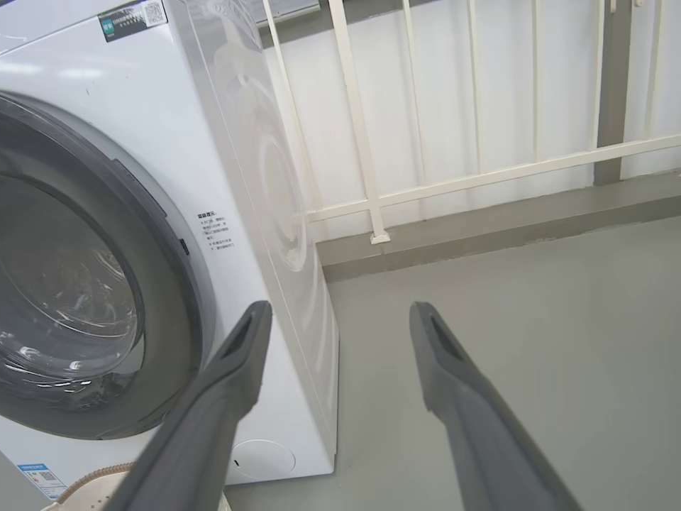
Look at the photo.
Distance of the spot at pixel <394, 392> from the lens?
73.7 cm.
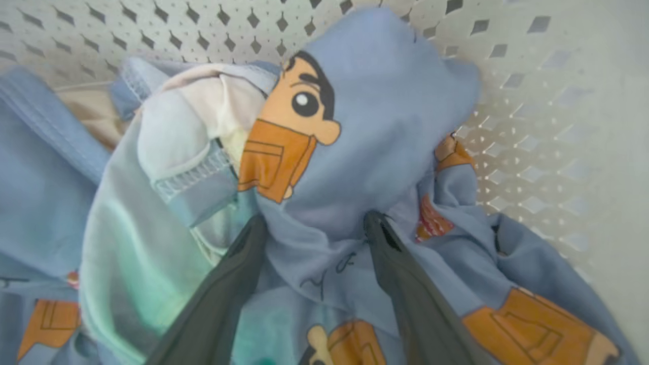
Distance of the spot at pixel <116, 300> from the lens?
7.8 cm.
